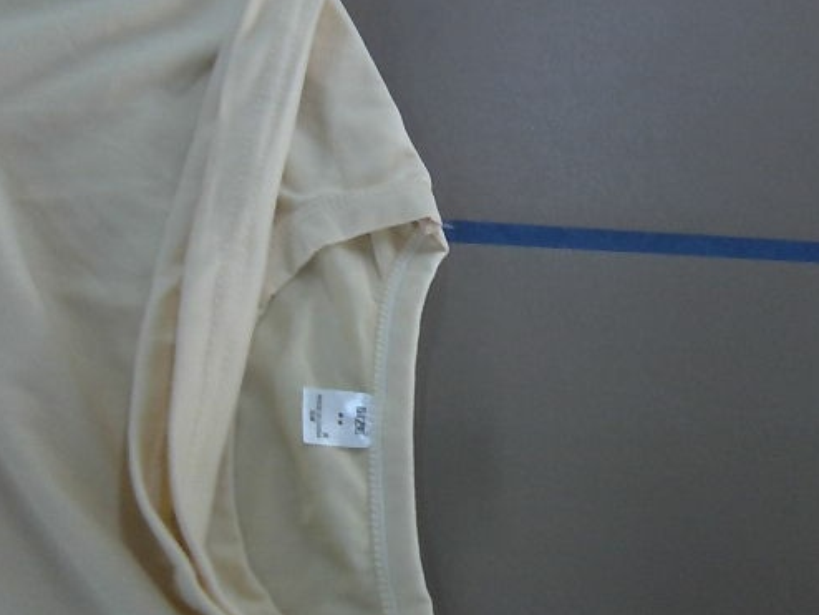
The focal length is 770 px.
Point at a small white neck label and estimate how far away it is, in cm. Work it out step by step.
Pixel: (339, 418)
Edge pixels: (302, 415), (369, 421)
Size in pixels = √((369 - 302)² + (421 - 415)²) = 67 px
Physical size ≈ 2.4 cm
Distance from the camera = focal length × physical size / size in pixels = 770 × 2.4 / 67 = 27.6 cm
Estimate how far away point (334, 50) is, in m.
0.317
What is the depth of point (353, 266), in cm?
29.8
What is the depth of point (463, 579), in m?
0.278
